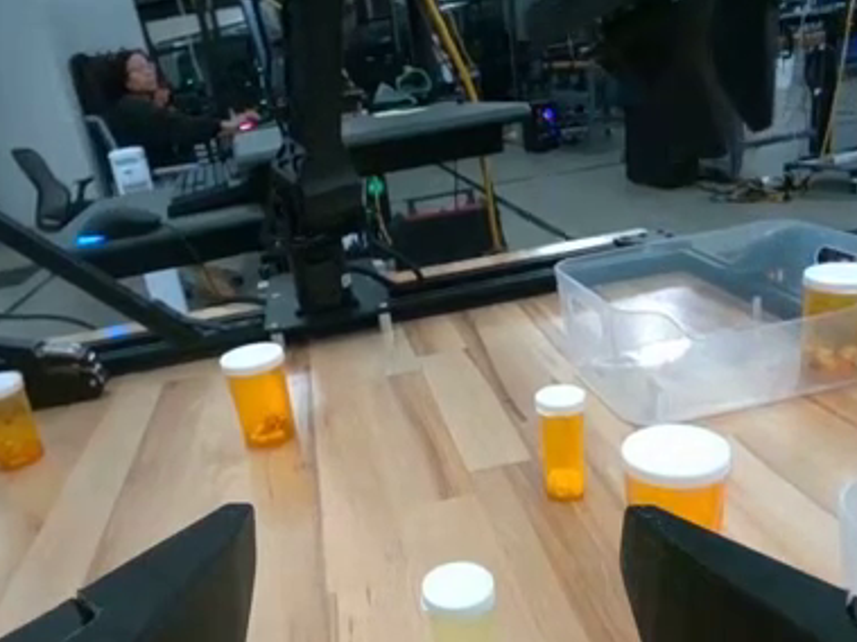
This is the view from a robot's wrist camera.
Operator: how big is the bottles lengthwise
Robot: Maybe 0.075 metres.
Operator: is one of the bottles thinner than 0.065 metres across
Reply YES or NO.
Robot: YES
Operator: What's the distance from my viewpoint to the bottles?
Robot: Depth: 0.531 metres.
